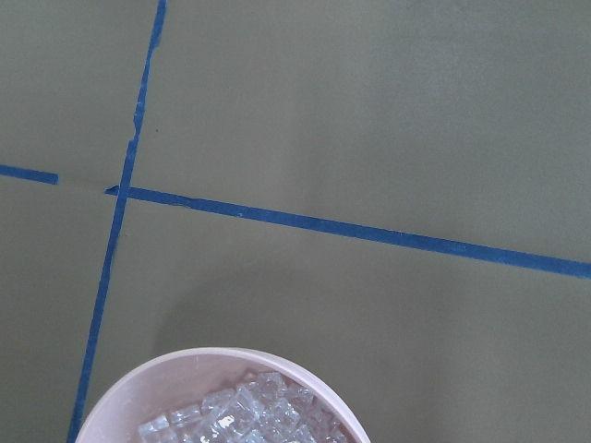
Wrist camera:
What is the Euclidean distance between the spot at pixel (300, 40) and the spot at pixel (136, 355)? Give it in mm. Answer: 297mm
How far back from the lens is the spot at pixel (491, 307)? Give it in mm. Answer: 298mm
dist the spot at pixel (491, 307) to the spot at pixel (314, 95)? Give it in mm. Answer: 207mm
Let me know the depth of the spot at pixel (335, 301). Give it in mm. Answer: 324mm
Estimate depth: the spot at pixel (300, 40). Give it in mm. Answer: 350mm
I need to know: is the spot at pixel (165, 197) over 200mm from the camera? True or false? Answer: true
